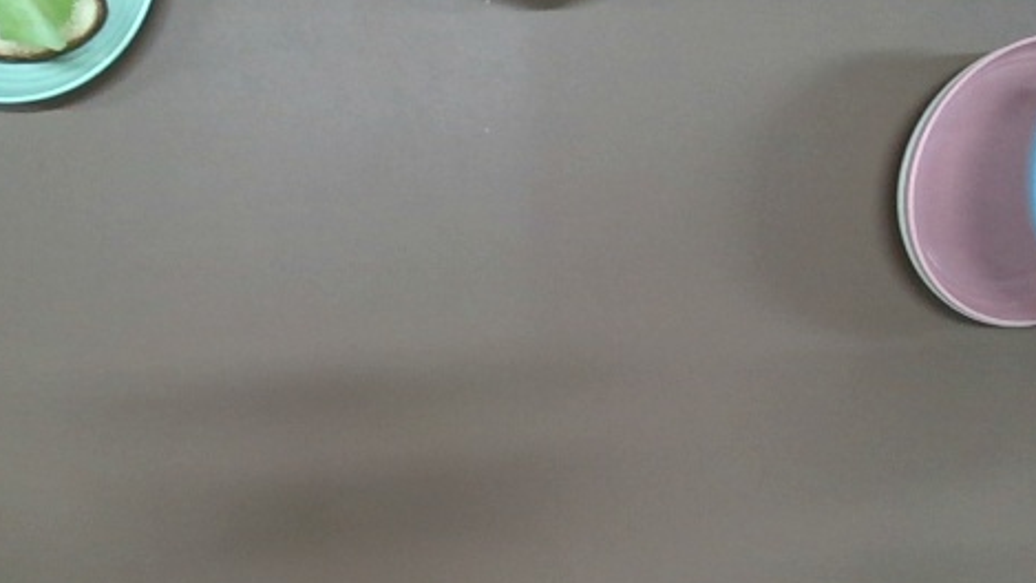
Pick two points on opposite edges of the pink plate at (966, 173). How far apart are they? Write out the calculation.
Real size: about 18.6 cm
Edges: (990, 54), (992, 324)
Size in the image = sqrt((992 - 990)^2 + (324 - 54)^2) = 270 px
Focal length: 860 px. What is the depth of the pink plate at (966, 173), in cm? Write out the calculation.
Depth = focal length * real size / size in the image = 860 * 18.6 / 270 = 59.2 cm
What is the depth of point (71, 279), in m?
0.573
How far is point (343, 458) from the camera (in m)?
0.609
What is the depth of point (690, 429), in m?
0.625
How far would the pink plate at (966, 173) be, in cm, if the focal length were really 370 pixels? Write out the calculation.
Depth = focal length * real size / size in the image = 370 * 18.6 / 270 = 25.5 cm
